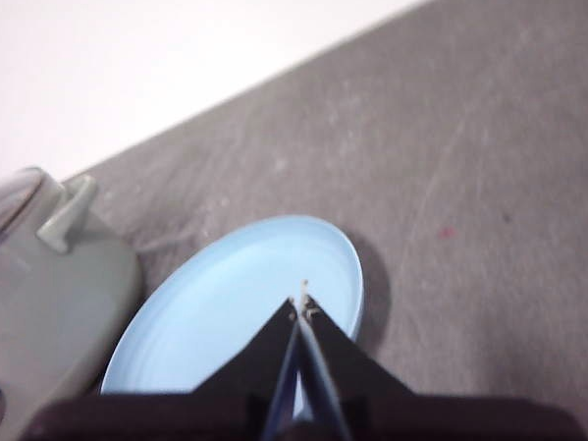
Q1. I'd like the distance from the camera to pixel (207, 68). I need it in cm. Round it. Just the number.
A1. 77

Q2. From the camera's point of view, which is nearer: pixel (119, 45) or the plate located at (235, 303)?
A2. plate located at (235, 303)

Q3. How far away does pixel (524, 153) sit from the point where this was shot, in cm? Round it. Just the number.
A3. 30

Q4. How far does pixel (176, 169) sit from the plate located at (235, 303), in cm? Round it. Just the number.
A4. 36

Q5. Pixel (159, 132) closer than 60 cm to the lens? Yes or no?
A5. no

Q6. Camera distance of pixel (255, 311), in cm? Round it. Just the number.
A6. 32

